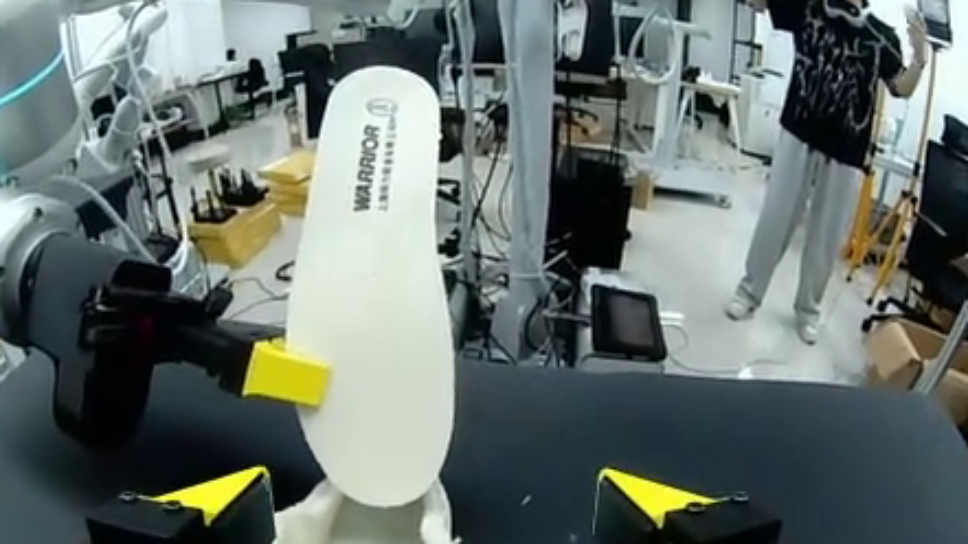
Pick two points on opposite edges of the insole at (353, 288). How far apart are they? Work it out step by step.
Real size ≈ 7.9 cm
Edge pixels: (289, 293), (443, 283)
Size in pixels = sqrt((443 - 289)^2 + (293 - 283)^2) = 154 px
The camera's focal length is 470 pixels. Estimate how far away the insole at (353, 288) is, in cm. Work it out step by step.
Distance = focal length * real size / size in pixels = 470 * 7.9 / 154 = 24.1 cm
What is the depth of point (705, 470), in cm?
30.4
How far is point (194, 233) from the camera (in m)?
2.083
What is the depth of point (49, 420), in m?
0.356
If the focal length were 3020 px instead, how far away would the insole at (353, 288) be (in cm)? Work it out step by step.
Distance = focal length * real size / size in pixels = 3020 * 7.9 / 154 = 154.9 cm
